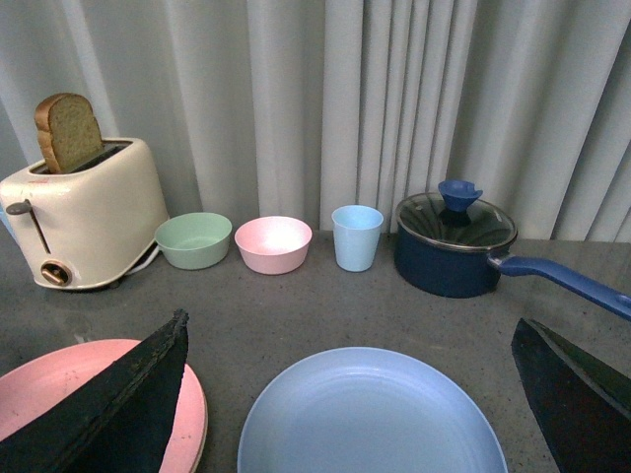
The planar move that aligns the end effector with the pink plate at pixel (42, 381) is 0.28 metres to the left and 0.25 metres down.
Seen from the wrist camera, the light blue plate at pixel (358, 409) is offset from the fingertips by 0.03 metres to the right.
In the pointing direction, the distance still to close between the jaws and the pink plate at pixel (42, 381) is 0.19 metres.
In the pointing direction, the distance still to close between the jaws and the light blue plate at pixel (358, 409) is 0.17 metres.
In image space, the end effector points at the light blue plate at pixel (358, 409) after moving down.
